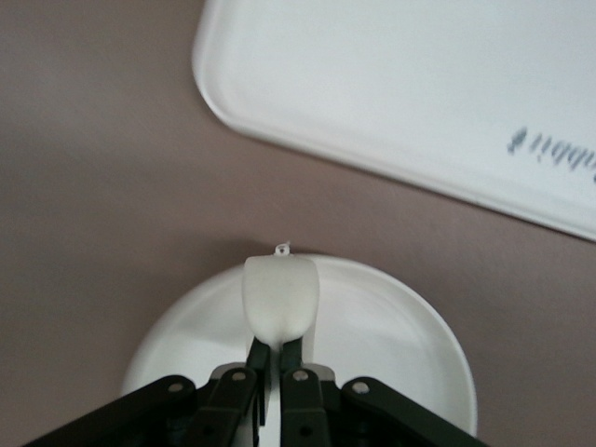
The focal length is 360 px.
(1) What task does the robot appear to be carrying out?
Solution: The robot appears to be handling a small white object over a round white dish.
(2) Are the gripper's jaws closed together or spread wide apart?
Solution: The gripper's jaws are nearly closed together.
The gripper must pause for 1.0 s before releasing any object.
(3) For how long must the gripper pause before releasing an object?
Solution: 1.0 s
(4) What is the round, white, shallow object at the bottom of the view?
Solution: A white plate
(5) Which sits further from the lens, pixel (343, 390) or pixel (252, 197)?
Solution: pixel (252, 197)
